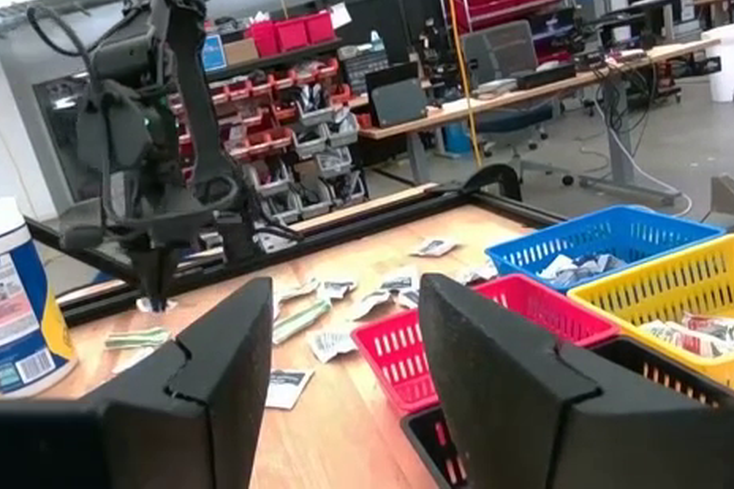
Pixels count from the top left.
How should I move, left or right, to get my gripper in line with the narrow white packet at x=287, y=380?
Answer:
Left
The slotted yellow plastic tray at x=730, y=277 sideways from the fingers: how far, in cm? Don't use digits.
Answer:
Thirty-two centimetres right
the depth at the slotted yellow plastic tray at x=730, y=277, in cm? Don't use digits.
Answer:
Thirty-nine centimetres
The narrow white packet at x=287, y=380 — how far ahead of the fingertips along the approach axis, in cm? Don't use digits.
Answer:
Twenty-eight centimetres
